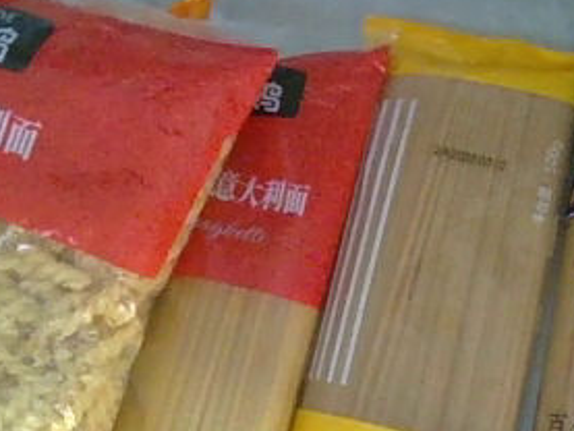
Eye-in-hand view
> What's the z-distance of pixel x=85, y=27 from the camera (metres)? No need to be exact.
0.30 m, roughly.
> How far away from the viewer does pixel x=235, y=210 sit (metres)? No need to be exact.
0.30 m.
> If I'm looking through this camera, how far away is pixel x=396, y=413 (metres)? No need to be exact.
The depth is 0.27 m.
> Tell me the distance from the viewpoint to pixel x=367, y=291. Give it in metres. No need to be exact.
Its depth is about 0.28 m.
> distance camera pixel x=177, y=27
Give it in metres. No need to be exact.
About 0.30 m.
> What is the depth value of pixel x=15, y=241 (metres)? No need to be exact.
0.28 m, roughly.
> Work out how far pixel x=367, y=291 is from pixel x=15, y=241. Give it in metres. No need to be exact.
Around 0.12 m.
